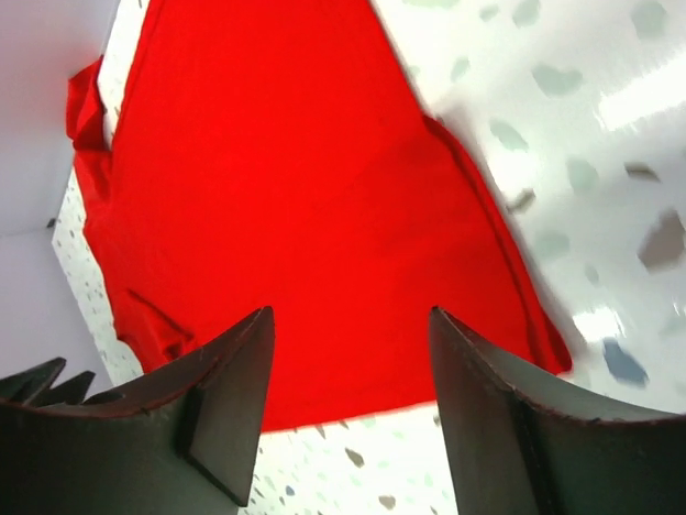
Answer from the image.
**Question:** From where this photo was taken, how far away is pixel column 662, row 322? Report lengths in cm. A rough figure will do.
**Answer:** 16

**Question:** If I'm looking through this camera, how far away is pixel column 74, row 42? Report lengths in cm. A rough figure will do.
**Answer:** 44

**Question:** How much distance separates the camera from pixel column 108, row 298? Report lengths in cm. A rough figure will do.
**Answer:** 64

**Question:** Give me the difference in range between pixel column 356, row 448 and pixel column 562, row 144, the first being farther. Report lengths in cm. A rough figure will do.
**Answer:** 16

**Question:** quick q: pixel column 456, row 397 under 5.9 centimeters from the cam? (yes/no)
**Answer:** No

**Question:** I'd like the distance from the camera to pixel column 444, row 349. Report lengths in cm. A rough figure will do.
**Answer:** 12

**Question:** What's the as-the-crow-flies distance from pixel column 74, row 42 to pixel column 662, row 322? Report lengths in cm. A rough figure will do.
**Answer:** 53

